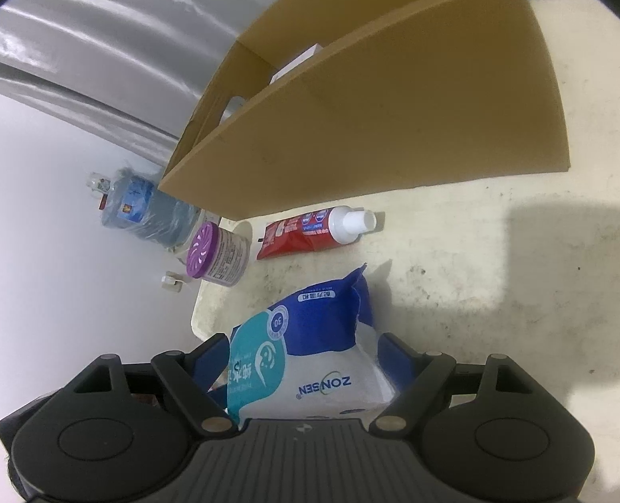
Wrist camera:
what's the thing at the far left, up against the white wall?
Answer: It's a clear blue plastic water bottle or jug with a blue label.
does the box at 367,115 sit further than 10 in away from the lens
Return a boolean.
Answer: False
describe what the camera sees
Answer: A black gripper is at a blue and white Zonsen pack on a pale tabletop, with a red tube, a purple-lidded container and a large cardboard box beyond it.
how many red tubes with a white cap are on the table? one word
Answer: One
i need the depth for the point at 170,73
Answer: 21.4 in.
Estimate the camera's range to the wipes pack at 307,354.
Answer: 4.7 in.
